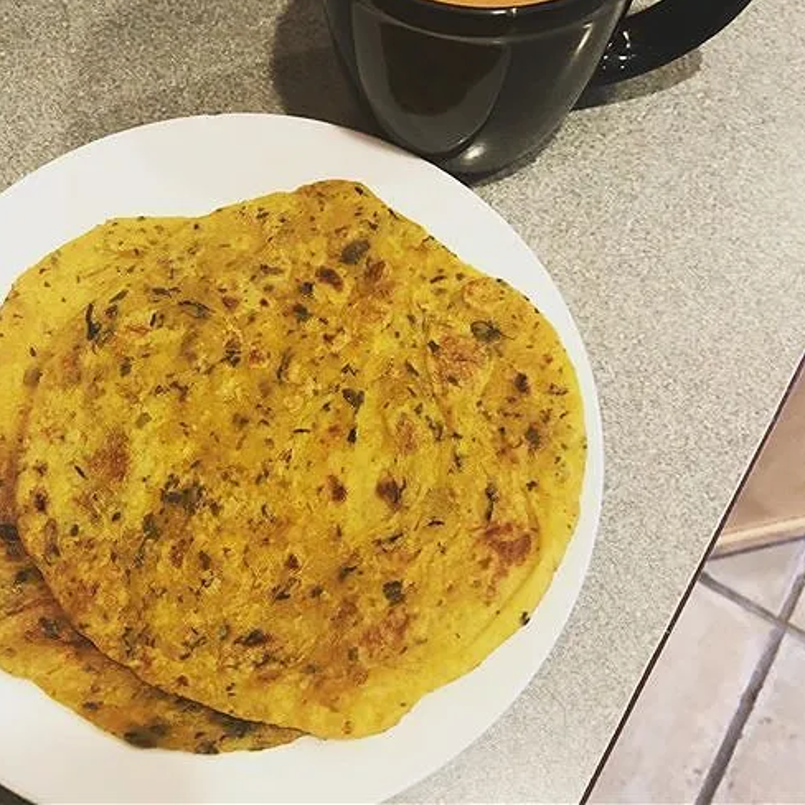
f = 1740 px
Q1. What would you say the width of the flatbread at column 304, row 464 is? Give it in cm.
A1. 14.6 cm

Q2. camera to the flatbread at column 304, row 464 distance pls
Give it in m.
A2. 0.445 m

